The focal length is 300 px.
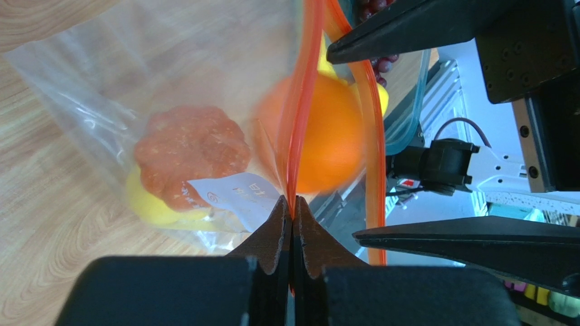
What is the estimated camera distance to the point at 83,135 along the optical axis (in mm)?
260

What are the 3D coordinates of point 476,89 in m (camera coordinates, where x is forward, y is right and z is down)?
(0.705, 0.439, -0.185)

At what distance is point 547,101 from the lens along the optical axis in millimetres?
134

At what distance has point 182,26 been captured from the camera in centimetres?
30.0

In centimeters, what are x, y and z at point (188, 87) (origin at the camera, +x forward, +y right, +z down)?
(31.2, -11.2, -8.3)

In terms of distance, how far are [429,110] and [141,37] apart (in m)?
0.57

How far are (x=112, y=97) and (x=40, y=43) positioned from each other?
0.06m

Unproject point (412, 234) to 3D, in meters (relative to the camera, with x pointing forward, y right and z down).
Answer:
(0.124, 0.050, 0.029)

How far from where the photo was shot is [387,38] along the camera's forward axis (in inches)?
5.27

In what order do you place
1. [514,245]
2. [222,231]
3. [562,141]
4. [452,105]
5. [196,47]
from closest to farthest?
[514,245], [562,141], [196,47], [222,231], [452,105]

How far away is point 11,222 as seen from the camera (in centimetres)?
23.8

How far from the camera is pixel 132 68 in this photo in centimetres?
27.7

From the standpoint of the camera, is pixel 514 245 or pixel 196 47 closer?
pixel 514 245

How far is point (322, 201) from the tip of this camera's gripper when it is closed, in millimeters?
324

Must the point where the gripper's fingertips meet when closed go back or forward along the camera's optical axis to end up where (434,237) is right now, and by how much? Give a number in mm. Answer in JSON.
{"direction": "back", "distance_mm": 31}

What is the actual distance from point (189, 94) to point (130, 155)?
0.281 ft

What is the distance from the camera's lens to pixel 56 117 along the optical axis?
0.25m

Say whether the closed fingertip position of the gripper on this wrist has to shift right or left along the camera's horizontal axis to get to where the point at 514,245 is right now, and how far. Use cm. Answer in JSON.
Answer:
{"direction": "right", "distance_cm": 7.8}

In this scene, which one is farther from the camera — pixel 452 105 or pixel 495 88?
pixel 452 105

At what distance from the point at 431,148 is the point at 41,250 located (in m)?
0.51

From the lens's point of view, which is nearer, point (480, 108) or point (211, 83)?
point (211, 83)

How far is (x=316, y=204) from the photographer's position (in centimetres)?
45.9

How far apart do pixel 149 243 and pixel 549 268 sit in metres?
0.32

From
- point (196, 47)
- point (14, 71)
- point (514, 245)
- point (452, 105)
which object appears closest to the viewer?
point (514, 245)

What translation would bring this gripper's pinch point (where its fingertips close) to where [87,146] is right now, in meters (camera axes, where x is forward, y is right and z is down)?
(0.113, -0.186, -0.036)

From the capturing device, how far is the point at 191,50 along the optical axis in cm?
30.8

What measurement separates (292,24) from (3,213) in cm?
35.5
